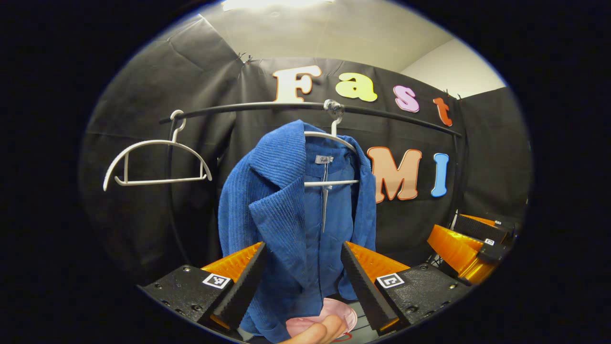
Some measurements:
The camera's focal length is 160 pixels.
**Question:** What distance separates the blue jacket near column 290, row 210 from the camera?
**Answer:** ~15.0 centimetres.

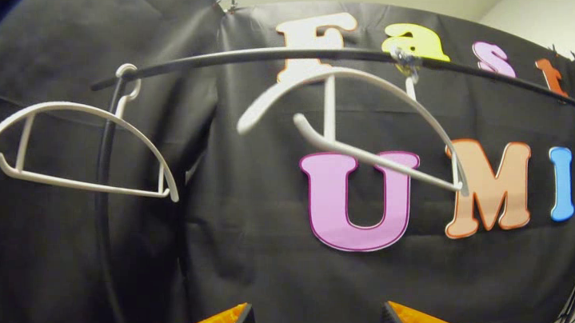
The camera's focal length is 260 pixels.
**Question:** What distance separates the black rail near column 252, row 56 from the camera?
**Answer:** ~27.7 centimetres.

